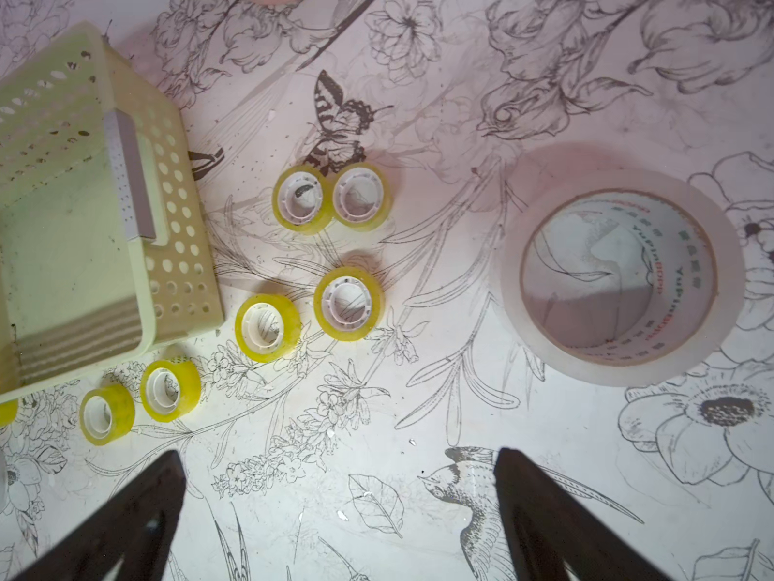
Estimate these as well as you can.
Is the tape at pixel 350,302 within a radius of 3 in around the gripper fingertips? Nope
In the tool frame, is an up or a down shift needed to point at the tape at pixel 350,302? Down
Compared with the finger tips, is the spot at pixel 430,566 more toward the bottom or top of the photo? Bottom
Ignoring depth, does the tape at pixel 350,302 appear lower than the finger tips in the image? Nope
